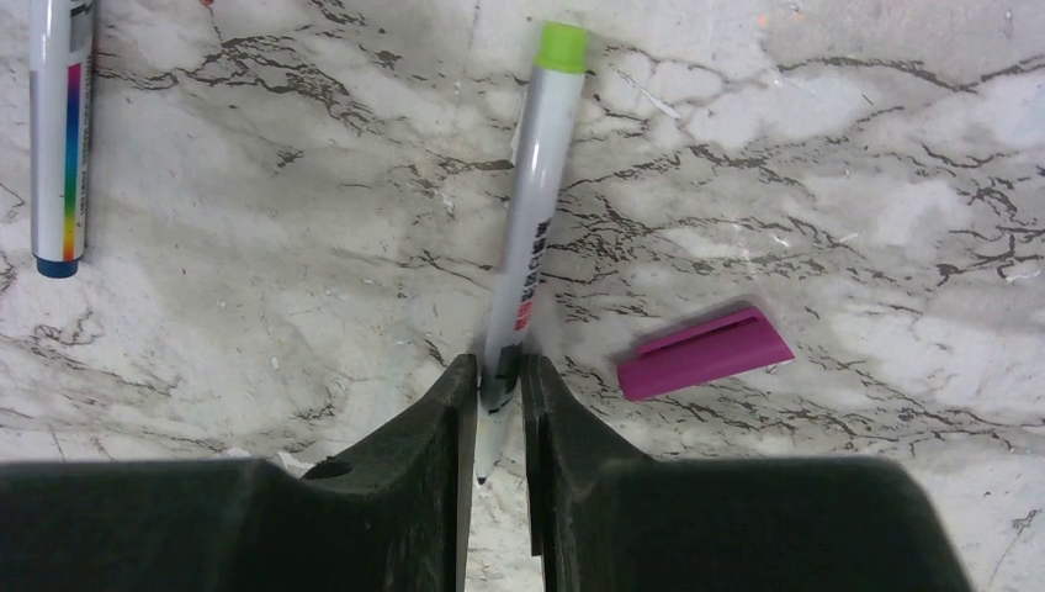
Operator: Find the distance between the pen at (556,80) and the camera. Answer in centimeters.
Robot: approximately 10.5 cm
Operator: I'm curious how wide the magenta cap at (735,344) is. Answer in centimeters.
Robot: approximately 1.3 cm
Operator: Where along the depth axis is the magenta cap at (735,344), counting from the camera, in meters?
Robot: approximately 0.129 m
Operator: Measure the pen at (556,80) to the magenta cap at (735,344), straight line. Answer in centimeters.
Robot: approximately 7.4 cm
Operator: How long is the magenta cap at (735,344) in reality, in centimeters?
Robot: approximately 4.0 cm
